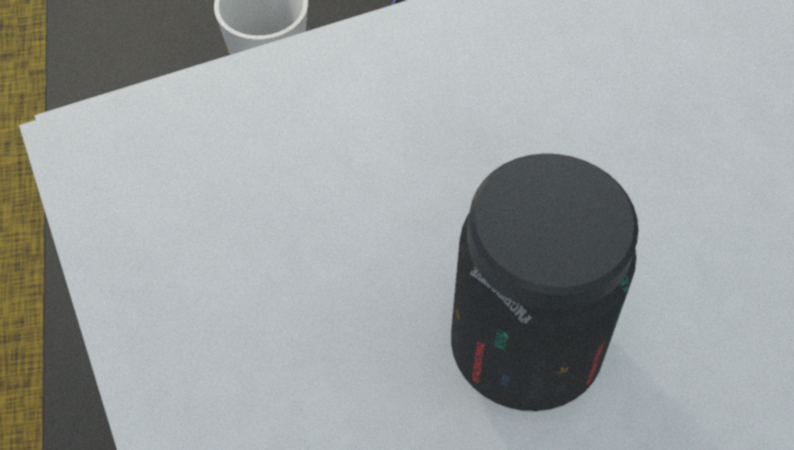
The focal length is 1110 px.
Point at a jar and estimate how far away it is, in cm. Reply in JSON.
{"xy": [541, 279], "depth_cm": 37.1}
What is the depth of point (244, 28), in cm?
86.7
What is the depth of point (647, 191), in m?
0.51
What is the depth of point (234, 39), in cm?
81.0
